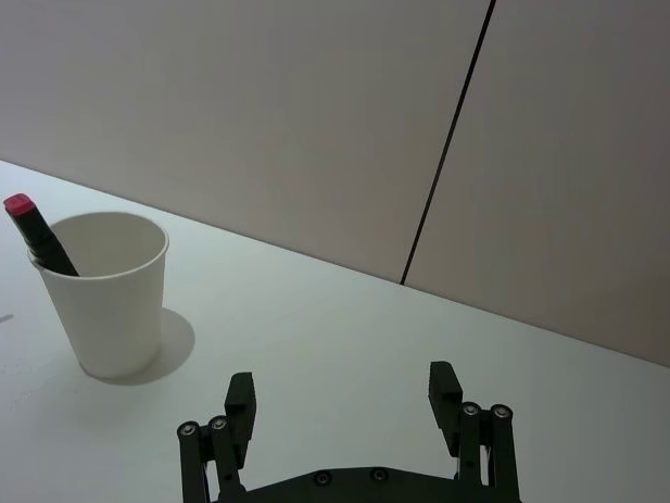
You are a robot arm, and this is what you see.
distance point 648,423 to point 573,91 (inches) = 13
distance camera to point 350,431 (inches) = 14
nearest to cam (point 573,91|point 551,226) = point 573,91
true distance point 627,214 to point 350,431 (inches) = 13
